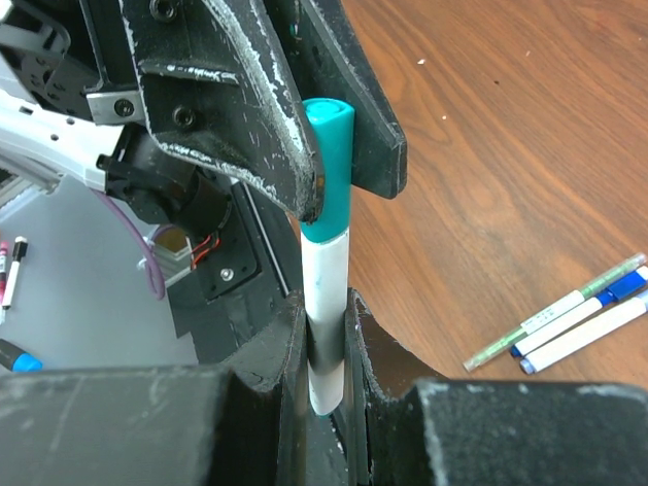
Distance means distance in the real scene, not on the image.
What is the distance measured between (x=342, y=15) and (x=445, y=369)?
0.949 ft

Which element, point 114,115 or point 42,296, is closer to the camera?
point 114,115

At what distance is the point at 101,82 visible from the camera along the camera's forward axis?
133 mm

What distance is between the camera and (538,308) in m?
0.31

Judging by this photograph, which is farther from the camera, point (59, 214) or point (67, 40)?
point (59, 214)

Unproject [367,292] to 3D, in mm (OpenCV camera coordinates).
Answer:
(40, 46, 373)

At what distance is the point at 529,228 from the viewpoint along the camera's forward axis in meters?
0.34

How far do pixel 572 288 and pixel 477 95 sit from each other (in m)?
0.21

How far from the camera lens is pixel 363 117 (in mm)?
85

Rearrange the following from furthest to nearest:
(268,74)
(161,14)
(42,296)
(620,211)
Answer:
(42,296)
(620,211)
(161,14)
(268,74)

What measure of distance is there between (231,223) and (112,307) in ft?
0.61

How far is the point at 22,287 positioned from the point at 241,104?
0.65m

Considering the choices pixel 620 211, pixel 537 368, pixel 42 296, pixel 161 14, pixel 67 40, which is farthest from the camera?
pixel 42 296

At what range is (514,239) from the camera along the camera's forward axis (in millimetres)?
338

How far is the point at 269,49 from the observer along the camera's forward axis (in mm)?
82

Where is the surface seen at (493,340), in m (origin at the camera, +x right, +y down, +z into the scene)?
(0.133, 0.076, 0.313)

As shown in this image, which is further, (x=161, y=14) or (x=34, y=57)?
(x=34, y=57)

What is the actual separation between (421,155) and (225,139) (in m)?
0.32

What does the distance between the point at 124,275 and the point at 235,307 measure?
0.18 m

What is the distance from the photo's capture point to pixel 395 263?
0.37 metres

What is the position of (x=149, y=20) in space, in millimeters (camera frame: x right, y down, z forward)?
(-49, -63, 116)

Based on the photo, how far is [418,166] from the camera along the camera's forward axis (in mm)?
404

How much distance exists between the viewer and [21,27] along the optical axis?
21.3 cm
